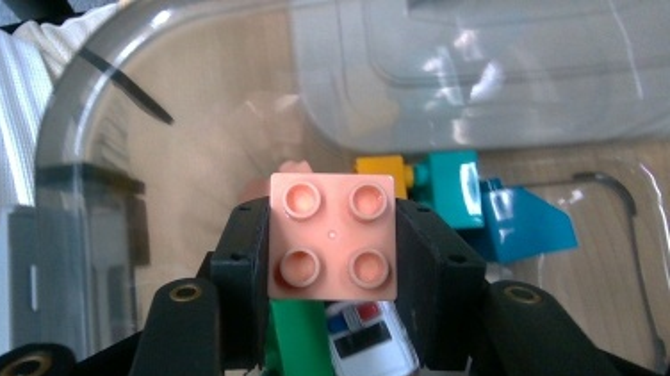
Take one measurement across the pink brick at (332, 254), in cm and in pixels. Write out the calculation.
True span ≈ 3.4 cm
Edge pixels: (332, 175), (332, 300)
Apparent span = 300 − 175 = 125 px
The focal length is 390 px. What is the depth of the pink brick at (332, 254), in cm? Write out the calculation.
Distance from the camera = focal length × true span ÷ apparent span = 390 × 3.4 ÷ 125 = 10.6 cm
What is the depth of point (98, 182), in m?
0.076
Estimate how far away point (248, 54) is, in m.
0.204
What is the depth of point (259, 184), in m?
0.158
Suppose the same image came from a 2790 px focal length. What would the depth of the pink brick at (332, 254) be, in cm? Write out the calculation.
Distance from the camera = focal length × true span ÷ apparent span = 2790 × 3.4 ÷ 125 = 75.9 cm
